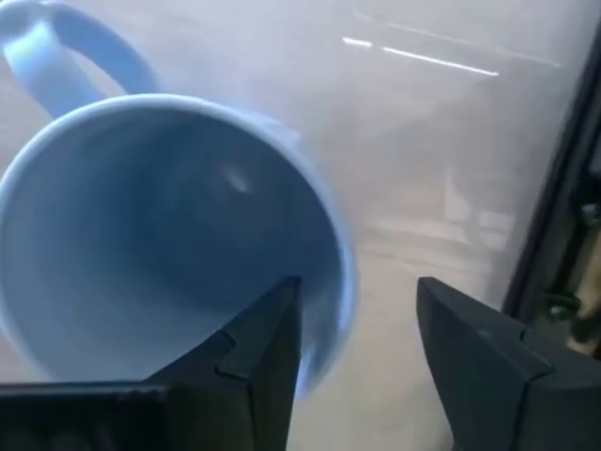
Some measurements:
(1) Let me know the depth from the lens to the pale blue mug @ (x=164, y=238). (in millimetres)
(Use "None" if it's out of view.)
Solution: 163mm
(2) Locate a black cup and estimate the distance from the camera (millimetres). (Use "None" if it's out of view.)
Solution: None
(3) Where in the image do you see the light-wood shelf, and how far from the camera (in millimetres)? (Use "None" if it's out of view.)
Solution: None
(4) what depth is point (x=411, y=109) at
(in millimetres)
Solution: 173mm
